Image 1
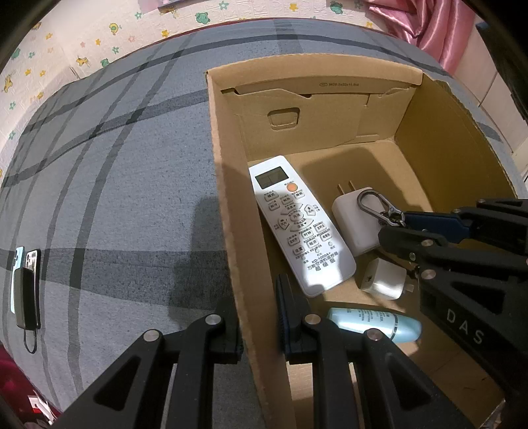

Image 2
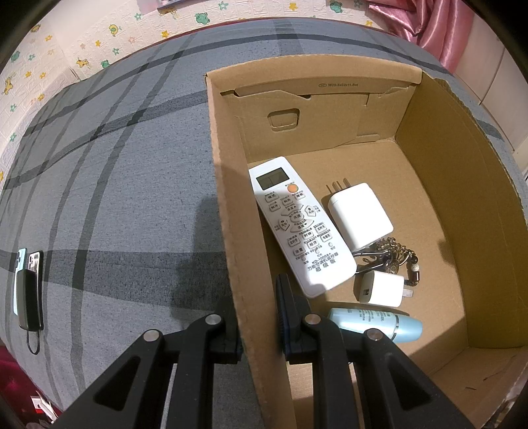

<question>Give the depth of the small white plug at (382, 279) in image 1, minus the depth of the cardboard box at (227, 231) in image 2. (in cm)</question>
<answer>5.9 cm</answer>
